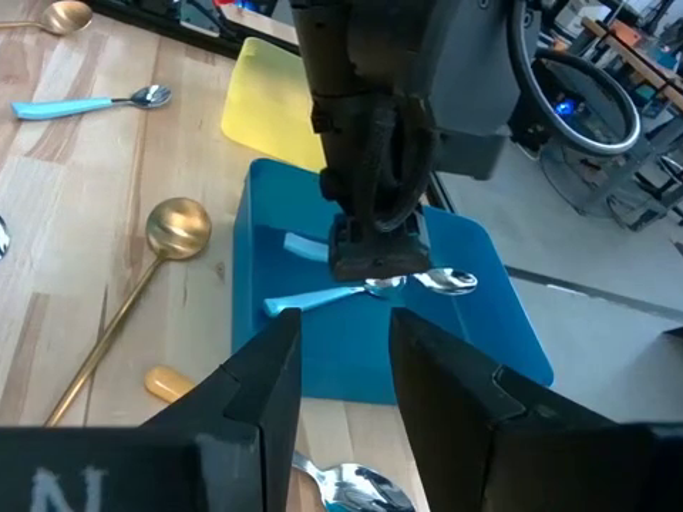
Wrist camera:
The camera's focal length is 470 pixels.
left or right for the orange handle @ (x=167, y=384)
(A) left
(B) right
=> (A)
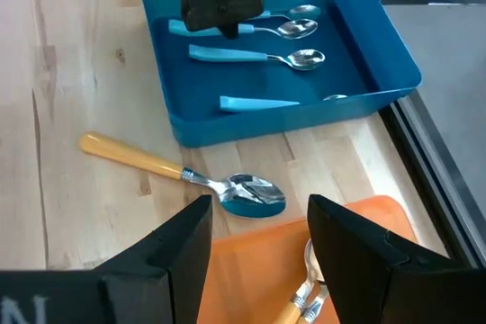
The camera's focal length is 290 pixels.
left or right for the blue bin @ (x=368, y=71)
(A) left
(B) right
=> (B)
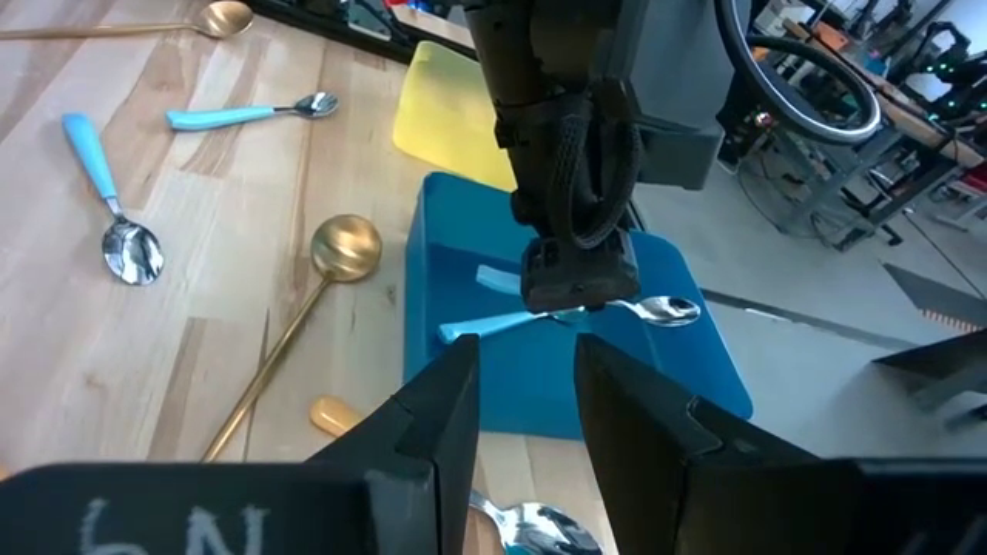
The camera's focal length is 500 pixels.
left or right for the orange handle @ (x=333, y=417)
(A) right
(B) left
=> (B)
